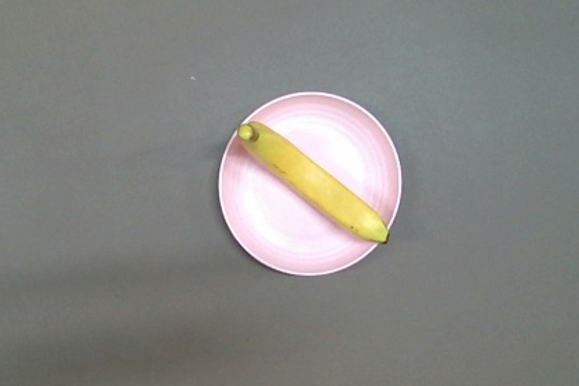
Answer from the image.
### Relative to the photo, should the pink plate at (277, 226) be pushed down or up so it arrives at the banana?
up

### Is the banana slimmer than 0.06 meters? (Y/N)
Y

